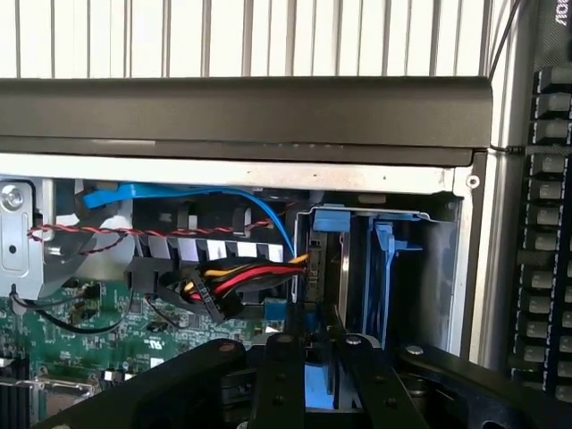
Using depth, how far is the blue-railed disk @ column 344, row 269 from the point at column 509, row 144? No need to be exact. Approx. 8 inches
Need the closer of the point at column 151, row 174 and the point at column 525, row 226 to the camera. The point at column 151, row 174
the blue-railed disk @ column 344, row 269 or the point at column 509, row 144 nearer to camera The blue-railed disk @ column 344, row 269
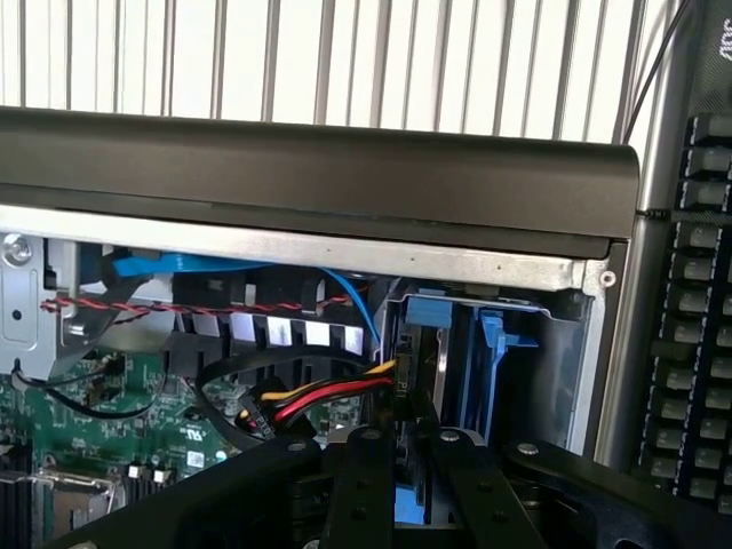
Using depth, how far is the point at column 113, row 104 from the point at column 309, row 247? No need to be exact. Approx. 11 inches
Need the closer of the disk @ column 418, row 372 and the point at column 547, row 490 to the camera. The point at column 547, row 490
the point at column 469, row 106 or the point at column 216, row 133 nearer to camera The point at column 216, row 133
